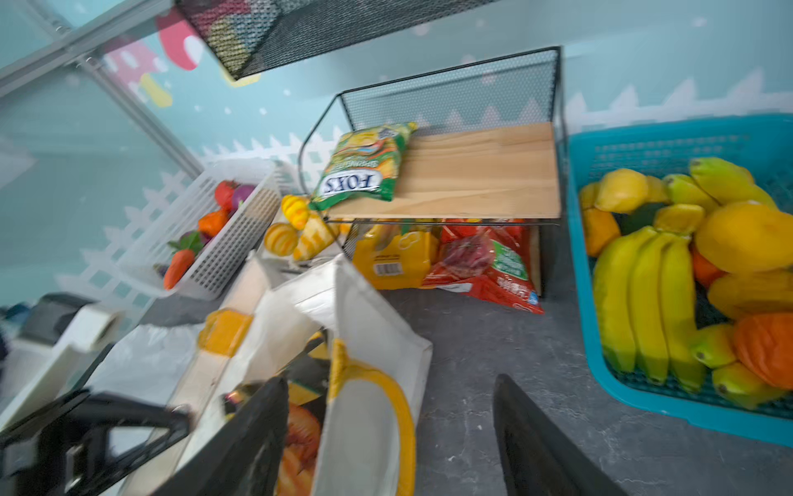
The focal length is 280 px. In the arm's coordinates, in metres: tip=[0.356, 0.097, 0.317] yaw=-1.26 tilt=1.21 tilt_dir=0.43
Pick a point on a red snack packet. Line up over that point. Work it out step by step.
Red snack packet: at (485, 266)
Spot straight below the gripper: (466, 467)
Error right in the image ≈ 0.069 m
Error up in the image ≈ 0.195 m
Image right, in the arm's axes = (cos(yaw), sin(yaw)) = (cos(-1.26), sin(-1.26)) = (0.306, -0.952)
Image up, in the arm's axes = (-sin(yaw), cos(yaw)) = (0.952, 0.306)
Move = error right · image right + error up · image up = 0.069 · (0.306, -0.952) + 0.195 · (0.952, 0.306) = (0.207, -0.006) m
New position = tip + move = (0.356, 0.097) + (0.207, -0.006) = (0.563, 0.091) m
Distance to move = √(0.207² + (-0.006)²) = 0.207 m
Already lined up (within 0.02 m)? 0.207 ≥ 0.02, so no
